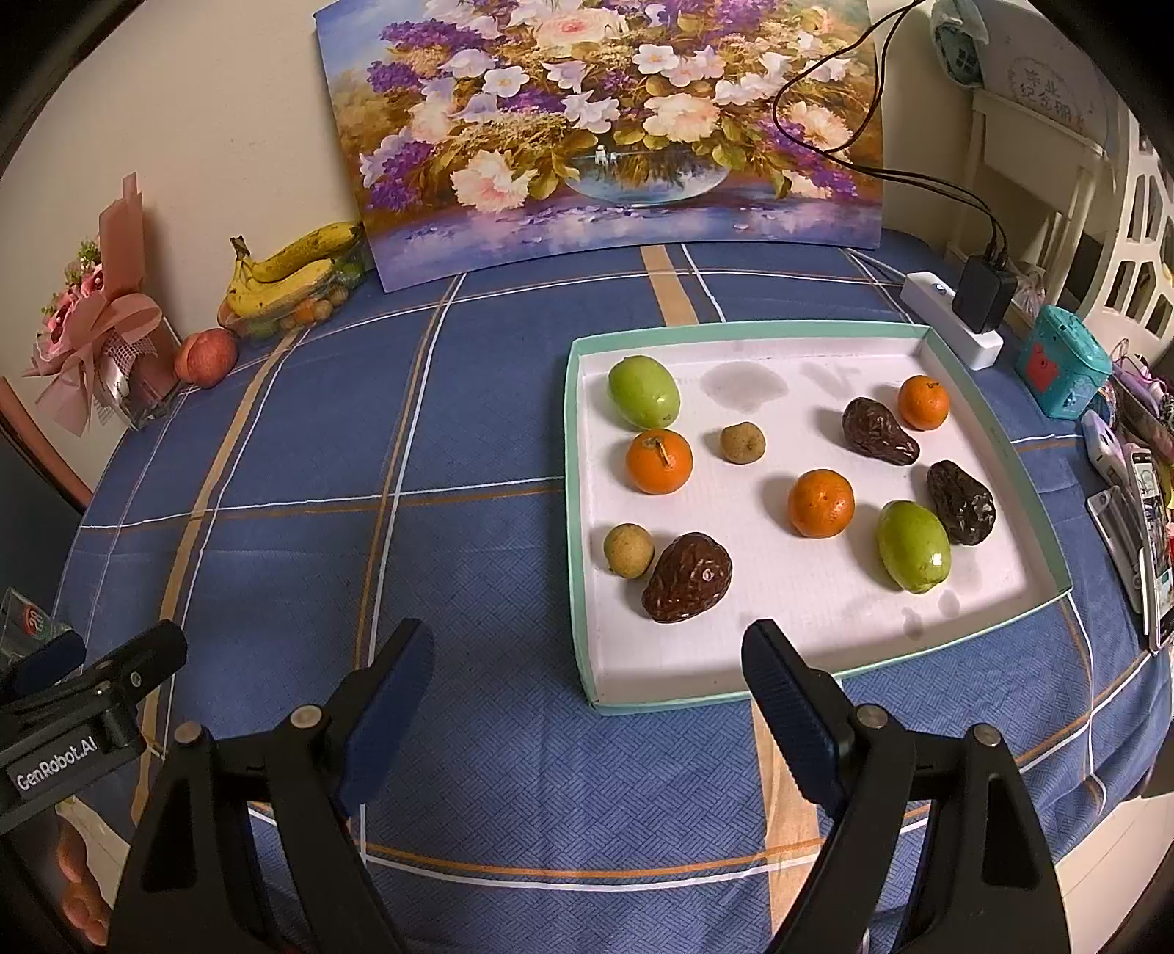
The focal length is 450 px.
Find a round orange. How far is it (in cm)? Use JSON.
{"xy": [658, 459], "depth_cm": 22.5}
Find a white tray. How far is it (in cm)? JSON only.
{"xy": [780, 376], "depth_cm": 28.5}
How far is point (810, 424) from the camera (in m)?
0.259
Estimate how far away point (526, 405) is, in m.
0.301
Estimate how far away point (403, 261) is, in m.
0.419
